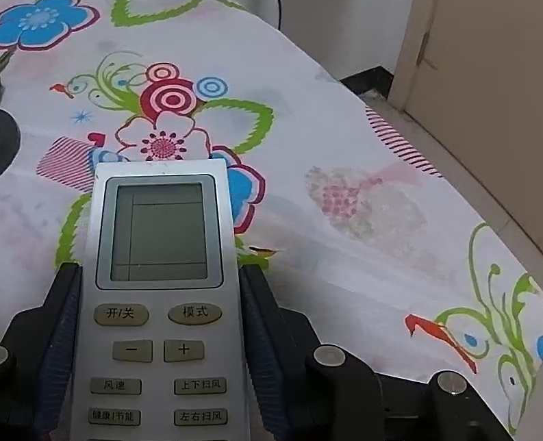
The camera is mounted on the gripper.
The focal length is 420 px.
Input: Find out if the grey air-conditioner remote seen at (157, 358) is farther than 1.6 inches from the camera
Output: yes
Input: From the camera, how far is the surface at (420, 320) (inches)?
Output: 5.4
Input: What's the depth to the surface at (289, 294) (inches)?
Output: 5.4
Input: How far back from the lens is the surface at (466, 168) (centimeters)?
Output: 120.4
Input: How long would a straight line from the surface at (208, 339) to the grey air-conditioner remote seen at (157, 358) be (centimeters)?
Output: 1.3
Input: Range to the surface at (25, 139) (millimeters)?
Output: 164
